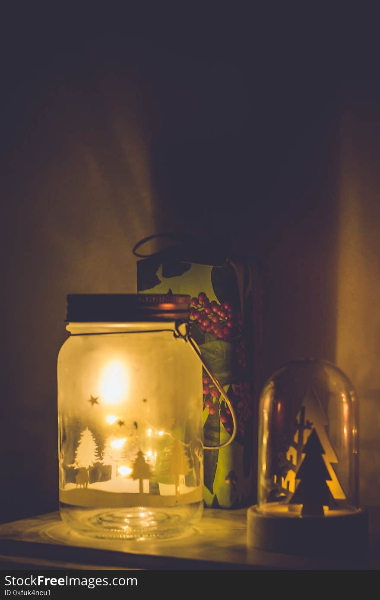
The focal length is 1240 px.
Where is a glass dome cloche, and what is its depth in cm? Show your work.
Position in the image: (308, 463)
Edge pixels: (307, 553), (308, 358)
Size in pixels = sqrt((308 - 307)^2 + (553 - 358)^2) = 195 px
Real size: about 11.1 cm
Distance from the camera = focal length * real size / size in pixels = 1240 * 11.1 / 195 = 70.6 cm
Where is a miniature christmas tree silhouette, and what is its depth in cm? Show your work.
Position in the image: (312, 480)
Edge pixels: (312, 516), (313, 429)
Size in pixels = sqrt((313 - 312)^2 + (516 - 429)^2) = 87 px
Real size: about 4.9 cm
Distance from the camera = focal length * real size / size in pixels = 1240 * 4.9 / 87 = 69.8 cm
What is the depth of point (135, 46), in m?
0.902
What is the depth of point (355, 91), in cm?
81.4
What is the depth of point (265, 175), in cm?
85.0
